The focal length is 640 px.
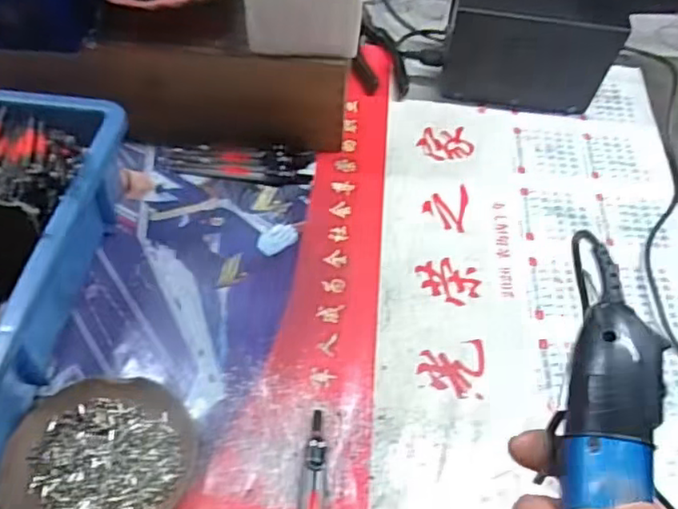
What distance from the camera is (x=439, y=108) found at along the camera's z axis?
660 mm

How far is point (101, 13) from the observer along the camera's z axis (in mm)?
554

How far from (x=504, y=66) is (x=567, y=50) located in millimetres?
60

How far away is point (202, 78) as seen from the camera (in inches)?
23.25

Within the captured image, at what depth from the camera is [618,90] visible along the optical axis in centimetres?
68.8

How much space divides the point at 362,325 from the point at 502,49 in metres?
0.31

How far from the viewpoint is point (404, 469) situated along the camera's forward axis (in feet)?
1.38

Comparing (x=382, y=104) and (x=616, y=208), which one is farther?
(x=382, y=104)

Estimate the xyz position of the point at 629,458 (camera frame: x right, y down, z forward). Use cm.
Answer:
(12.2, 8.6, 25.7)

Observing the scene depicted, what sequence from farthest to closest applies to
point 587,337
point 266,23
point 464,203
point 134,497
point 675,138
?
point 675,138
point 464,203
point 266,23
point 134,497
point 587,337

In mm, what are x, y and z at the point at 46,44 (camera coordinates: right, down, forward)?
(-237, -170, 544)

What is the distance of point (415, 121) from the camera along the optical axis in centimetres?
64.5

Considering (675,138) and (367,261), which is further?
(675,138)

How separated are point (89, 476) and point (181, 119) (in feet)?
1.08

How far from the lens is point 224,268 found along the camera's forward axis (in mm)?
526

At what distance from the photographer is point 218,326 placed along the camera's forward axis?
1.610 feet

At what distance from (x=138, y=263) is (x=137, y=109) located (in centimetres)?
15.9

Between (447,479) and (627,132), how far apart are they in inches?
16.63

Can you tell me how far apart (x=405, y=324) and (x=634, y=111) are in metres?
0.38

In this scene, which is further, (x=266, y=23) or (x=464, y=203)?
(x=464, y=203)

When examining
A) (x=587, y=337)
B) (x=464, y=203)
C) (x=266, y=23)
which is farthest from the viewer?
(x=464, y=203)

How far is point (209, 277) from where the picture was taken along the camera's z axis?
520 millimetres

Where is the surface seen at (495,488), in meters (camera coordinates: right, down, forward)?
(0.104, 0.156, 0.410)
